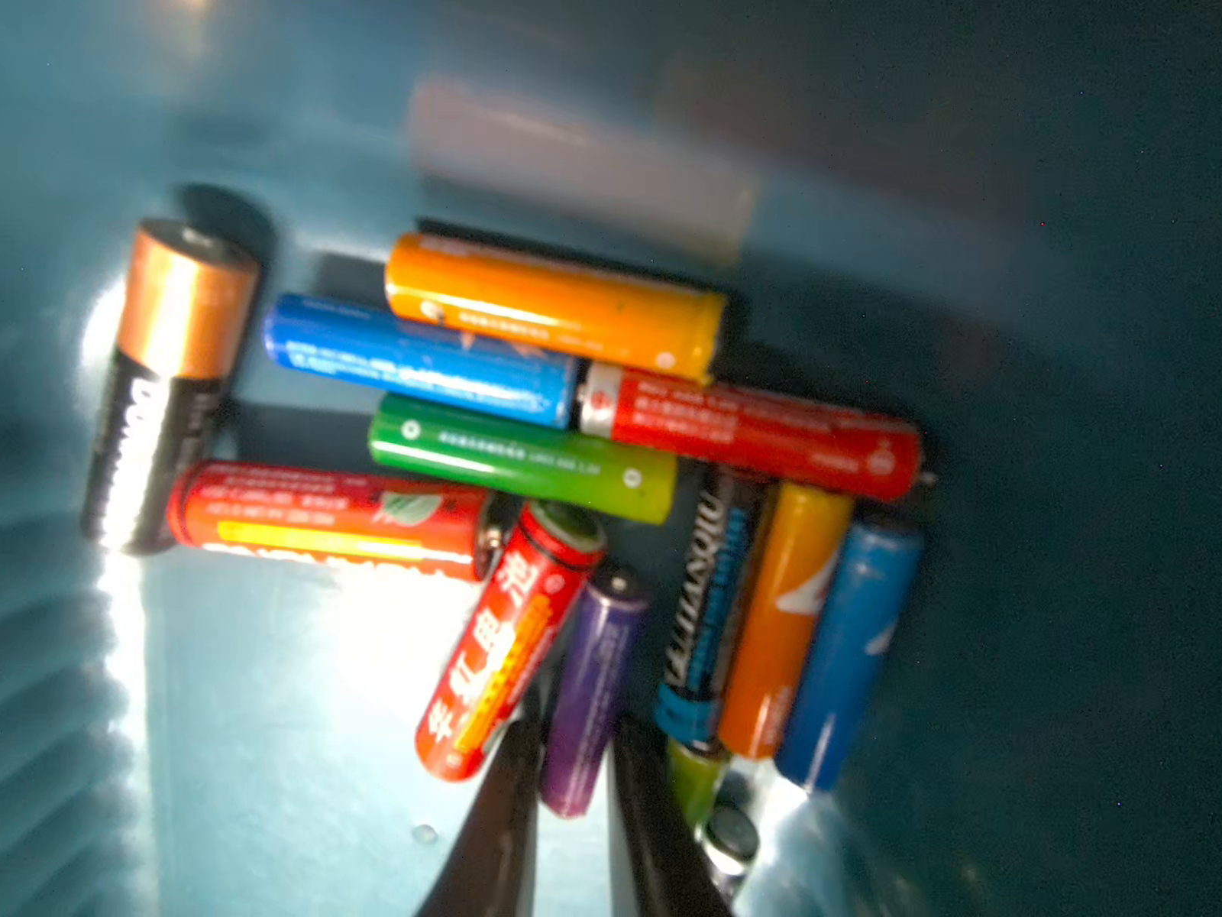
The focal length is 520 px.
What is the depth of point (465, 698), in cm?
7.7
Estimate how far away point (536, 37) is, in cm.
6.3
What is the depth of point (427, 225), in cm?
7.0
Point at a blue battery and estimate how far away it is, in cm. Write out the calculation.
Pixel: (333, 338)
Edges: (266, 322), (574, 395)
Size in the image = sqrt((574 - 266)**2 + (395 - 322)**2) = 317 px
True size ~ 4.0 cm
Depth = focal length * true size / size in the image = 520 * 4.0 / 317 = 6.6 cm
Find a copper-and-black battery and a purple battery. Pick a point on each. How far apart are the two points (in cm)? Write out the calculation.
Copper-and-black battery: at (190, 278), depth ~ 6.4 cm
Purple battery: at (613, 603), depth ~ 7.4 cm
Difference across the image ~ 6.8 cm
Depth difference = 7.4 - 6.4 = 1.0 cm
Total distance = sqrt(difference across the image**2 + depth difference**2) = sqrt(6.8**2 + 1.0**2) = 6.9 cm
